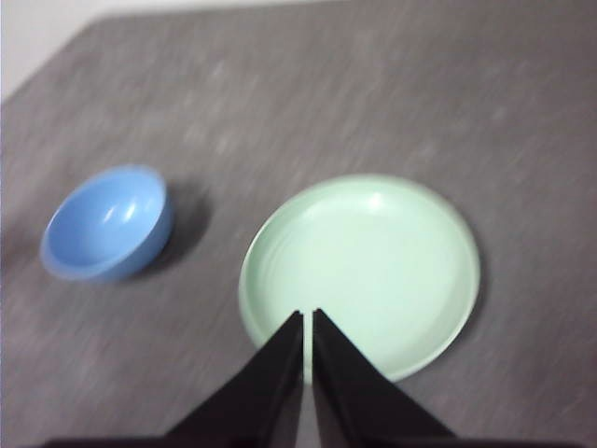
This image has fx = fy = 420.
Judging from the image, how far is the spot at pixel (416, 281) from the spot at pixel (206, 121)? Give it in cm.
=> approx. 36.6cm
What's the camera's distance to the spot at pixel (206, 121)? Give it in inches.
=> approx. 22.6in
